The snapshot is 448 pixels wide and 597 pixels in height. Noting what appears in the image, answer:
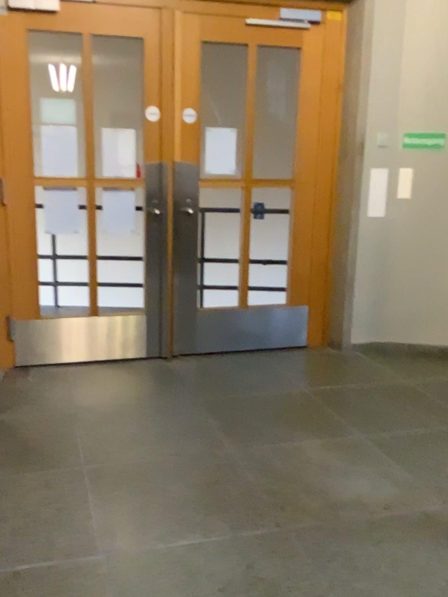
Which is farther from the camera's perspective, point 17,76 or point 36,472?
point 17,76

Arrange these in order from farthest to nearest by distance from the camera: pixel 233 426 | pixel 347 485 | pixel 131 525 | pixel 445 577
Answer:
pixel 233 426 > pixel 347 485 > pixel 131 525 > pixel 445 577

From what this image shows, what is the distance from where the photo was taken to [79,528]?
2.42m

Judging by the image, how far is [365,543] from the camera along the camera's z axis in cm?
238

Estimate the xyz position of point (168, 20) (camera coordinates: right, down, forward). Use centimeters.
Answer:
(-34, -173, 403)

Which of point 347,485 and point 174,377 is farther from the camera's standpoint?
point 174,377

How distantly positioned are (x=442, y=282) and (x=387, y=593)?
2.91m

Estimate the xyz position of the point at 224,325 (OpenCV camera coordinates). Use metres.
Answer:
(0.00, 0.19, 4.59)

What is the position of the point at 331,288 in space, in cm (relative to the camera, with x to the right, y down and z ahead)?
(77, -7, 466)

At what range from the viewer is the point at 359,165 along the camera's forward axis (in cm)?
441

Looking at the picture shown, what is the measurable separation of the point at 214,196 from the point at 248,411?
155cm

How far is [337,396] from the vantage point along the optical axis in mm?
3857

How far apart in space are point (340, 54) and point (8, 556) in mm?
3583

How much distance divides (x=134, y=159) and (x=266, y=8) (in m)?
1.28

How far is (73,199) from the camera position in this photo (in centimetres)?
412

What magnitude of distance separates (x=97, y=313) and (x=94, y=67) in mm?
1558

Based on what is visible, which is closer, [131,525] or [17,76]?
[131,525]

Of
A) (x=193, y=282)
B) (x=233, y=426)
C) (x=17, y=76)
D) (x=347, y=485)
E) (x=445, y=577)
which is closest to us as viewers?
(x=445, y=577)

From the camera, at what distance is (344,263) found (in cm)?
455

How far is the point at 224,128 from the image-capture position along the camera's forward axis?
170 inches

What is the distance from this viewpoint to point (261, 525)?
2482mm

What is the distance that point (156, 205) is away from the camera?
4.25 meters

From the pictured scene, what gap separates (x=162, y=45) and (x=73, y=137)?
2.63 feet
